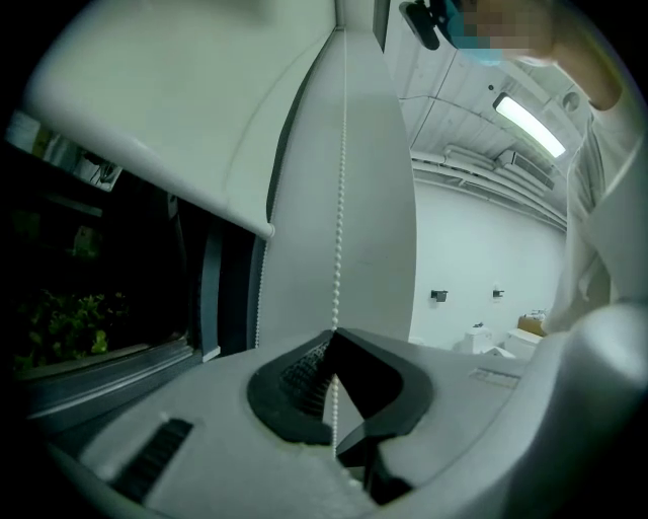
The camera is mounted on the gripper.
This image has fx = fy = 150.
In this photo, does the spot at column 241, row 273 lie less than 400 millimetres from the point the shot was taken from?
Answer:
Yes.
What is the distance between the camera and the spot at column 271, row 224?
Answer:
22 centimetres.
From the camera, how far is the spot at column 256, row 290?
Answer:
20 centimetres.
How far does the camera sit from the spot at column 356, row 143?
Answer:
23 centimetres.
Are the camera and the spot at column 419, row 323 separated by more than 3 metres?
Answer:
No.
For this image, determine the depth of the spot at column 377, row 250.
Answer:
21 centimetres.
